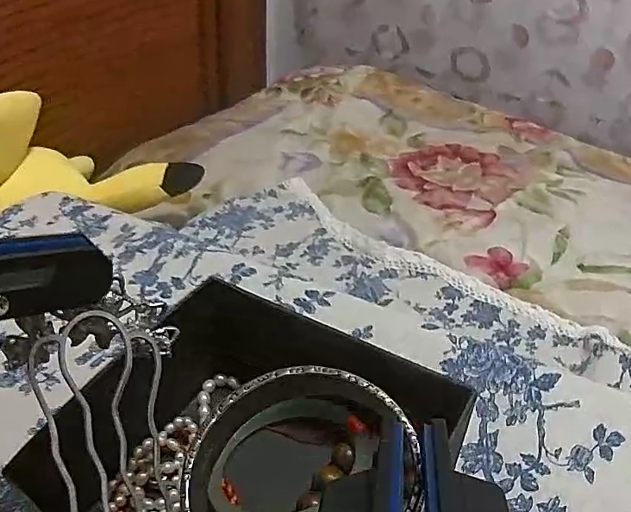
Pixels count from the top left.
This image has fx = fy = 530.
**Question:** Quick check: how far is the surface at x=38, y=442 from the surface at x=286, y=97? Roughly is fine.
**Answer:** ~117 centimetres.

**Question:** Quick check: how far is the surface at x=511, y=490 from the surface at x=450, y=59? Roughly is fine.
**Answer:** ~196 centimetres.

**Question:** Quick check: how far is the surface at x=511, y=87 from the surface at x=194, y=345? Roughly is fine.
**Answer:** ~190 centimetres.

